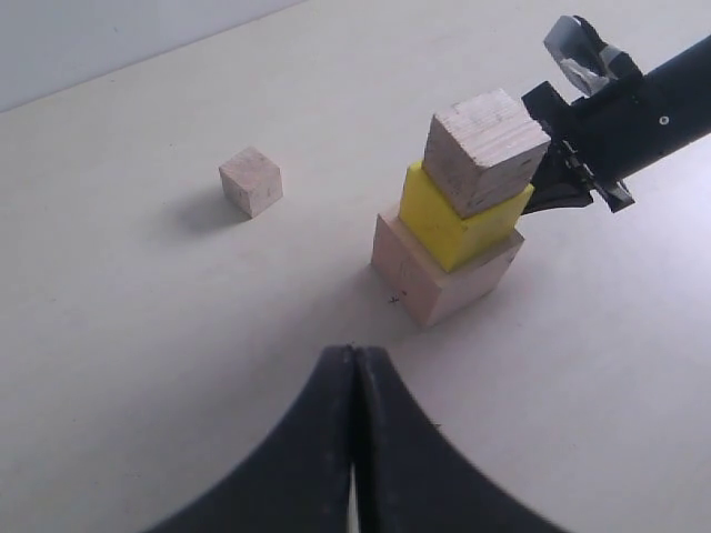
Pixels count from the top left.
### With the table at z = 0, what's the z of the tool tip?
30.3 centimeters.

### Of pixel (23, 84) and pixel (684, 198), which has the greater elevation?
Pixel (23, 84).

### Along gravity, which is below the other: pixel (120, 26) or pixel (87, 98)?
Pixel (87, 98).

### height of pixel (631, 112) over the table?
17.5 centimeters.

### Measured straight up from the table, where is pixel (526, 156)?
18.3 centimeters.

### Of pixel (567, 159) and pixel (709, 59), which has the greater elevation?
Pixel (709, 59).

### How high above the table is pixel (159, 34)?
2.2 centimeters.

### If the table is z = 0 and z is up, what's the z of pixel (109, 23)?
5.4 centimeters.

